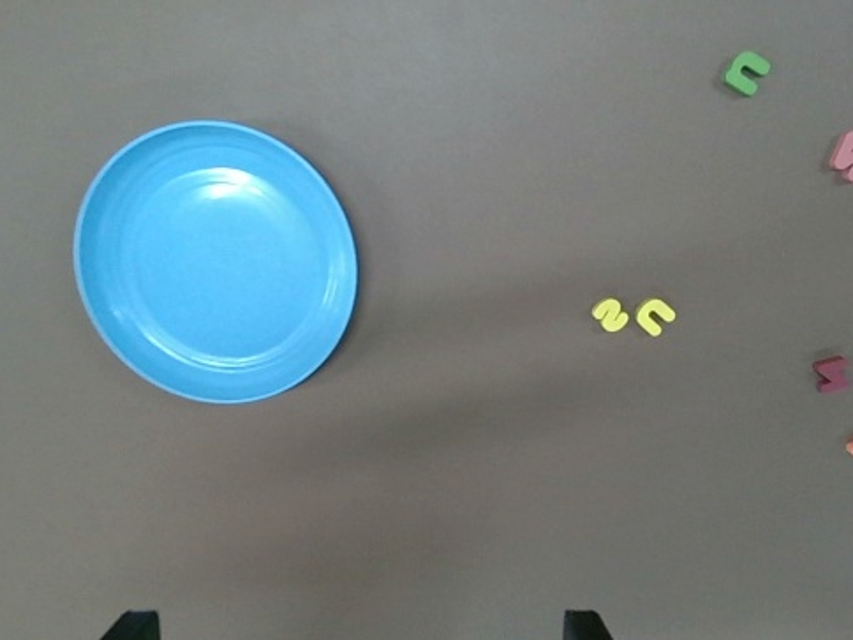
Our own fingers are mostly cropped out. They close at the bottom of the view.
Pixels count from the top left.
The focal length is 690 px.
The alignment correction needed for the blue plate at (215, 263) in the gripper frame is 12.8 centimetres to the left and 10.8 centimetres up.
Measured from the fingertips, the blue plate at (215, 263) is 37.8 centimetres away.
